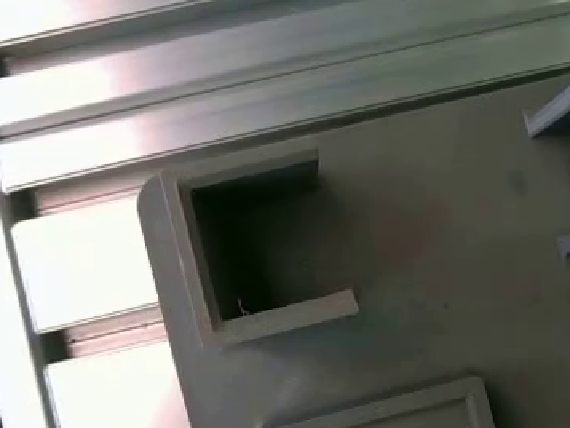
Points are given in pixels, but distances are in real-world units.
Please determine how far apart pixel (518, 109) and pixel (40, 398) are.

~5.9 inches.

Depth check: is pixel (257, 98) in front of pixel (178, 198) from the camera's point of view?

No.

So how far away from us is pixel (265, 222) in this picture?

~6.6 inches.

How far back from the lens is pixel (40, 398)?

~6.6 inches.

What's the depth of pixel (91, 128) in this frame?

~7.0 inches.

